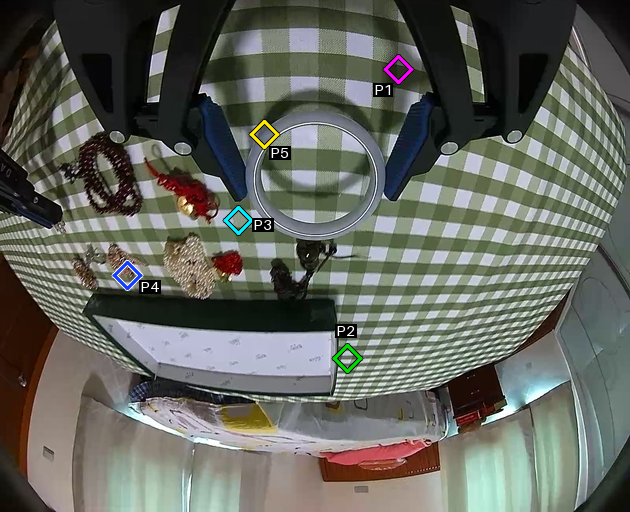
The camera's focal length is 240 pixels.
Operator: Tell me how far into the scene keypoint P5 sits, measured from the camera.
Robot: 10.3cm
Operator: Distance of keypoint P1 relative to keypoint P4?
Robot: 29.9cm
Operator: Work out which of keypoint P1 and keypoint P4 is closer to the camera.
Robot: keypoint P1
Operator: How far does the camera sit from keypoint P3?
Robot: 16.6cm
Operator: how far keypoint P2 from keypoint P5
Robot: 30.2cm
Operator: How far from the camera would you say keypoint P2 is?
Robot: 31.9cm
